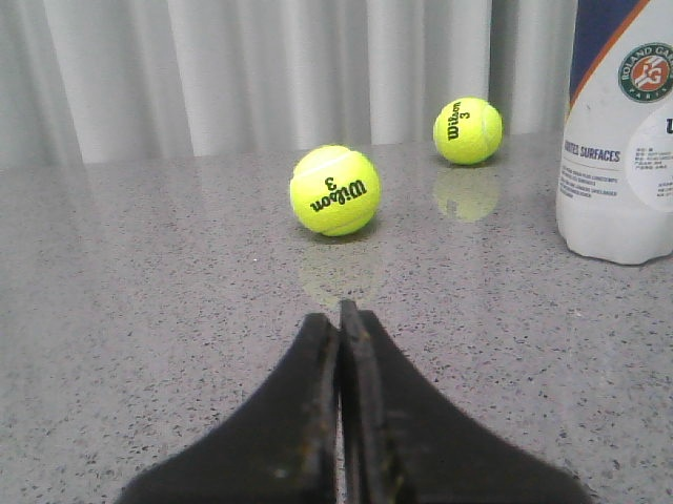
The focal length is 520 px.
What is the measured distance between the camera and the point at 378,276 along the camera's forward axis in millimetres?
325

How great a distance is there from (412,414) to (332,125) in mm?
596

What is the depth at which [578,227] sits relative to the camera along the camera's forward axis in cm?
32.3

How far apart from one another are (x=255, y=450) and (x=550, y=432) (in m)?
0.17

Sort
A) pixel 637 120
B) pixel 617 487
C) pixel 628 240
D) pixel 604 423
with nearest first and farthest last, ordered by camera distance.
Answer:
pixel 617 487
pixel 604 423
pixel 637 120
pixel 628 240

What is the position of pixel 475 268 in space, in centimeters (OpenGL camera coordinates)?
(8.7, -2.3, -32.6)

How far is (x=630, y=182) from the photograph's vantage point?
0.29 meters

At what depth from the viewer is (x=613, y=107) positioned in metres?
0.28

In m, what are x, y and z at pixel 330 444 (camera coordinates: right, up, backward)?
(-0.001, -0.036, -0.087)

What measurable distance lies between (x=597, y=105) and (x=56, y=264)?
0.37 metres

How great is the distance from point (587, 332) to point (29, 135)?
65.1 centimetres

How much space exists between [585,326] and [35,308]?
1.031ft

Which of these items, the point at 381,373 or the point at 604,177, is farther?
the point at 604,177

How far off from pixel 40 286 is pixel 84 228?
10.4cm

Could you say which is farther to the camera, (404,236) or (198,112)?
(198,112)

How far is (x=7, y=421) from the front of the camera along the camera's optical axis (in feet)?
0.75

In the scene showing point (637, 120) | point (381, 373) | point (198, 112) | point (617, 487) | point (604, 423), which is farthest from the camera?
point (198, 112)

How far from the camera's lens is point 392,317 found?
11.07 inches

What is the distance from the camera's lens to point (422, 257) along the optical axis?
1.133 feet

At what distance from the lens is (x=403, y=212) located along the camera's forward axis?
423 mm

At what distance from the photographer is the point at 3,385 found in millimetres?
251

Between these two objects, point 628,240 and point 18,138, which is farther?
point 18,138

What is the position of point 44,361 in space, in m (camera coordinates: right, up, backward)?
(-0.150, -0.067, -0.268)
